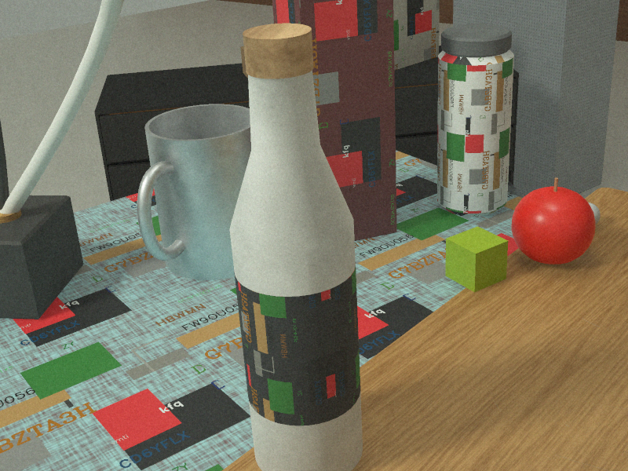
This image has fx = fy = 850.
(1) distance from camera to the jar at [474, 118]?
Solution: 68.5 centimeters
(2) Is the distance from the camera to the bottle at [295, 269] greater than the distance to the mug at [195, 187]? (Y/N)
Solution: N
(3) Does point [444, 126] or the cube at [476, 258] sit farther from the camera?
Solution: point [444, 126]
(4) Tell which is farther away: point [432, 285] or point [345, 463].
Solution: point [432, 285]
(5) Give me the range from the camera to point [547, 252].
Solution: 61.9 centimeters
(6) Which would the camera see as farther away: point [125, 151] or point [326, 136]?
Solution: point [125, 151]
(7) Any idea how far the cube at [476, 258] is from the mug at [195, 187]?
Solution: 20.9 centimeters
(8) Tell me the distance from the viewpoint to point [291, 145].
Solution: 37.7 centimeters
